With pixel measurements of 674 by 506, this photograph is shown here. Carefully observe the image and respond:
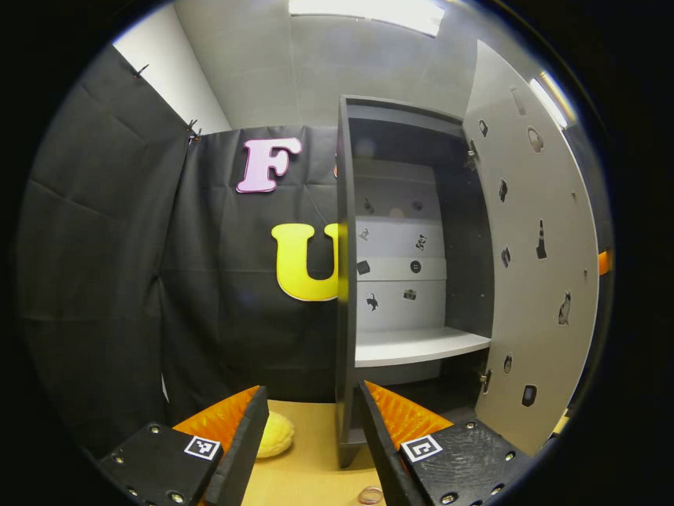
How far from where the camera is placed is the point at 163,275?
0.96 metres

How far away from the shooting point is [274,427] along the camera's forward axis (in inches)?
19.94

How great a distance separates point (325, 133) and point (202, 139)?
73.1 cm

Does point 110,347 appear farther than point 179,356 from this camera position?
No

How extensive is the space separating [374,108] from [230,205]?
79.6 centimetres

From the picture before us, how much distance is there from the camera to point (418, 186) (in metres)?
0.88

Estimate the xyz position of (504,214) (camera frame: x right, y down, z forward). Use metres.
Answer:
(0.388, -0.105, 0.479)

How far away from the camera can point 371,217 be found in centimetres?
82.7

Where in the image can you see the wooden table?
(298, 482)

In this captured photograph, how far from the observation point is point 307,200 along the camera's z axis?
1.06 meters

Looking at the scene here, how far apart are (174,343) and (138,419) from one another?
47.6cm

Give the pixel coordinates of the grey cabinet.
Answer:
(347,293)

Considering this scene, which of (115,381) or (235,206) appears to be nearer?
(115,381)

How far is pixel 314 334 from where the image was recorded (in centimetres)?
91.0

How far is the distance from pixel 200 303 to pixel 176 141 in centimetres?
111.0

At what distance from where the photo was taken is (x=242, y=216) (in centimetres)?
103.7

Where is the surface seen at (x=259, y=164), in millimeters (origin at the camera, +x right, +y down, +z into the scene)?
(-365, -496, 1120)

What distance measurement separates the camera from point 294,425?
2.113ft
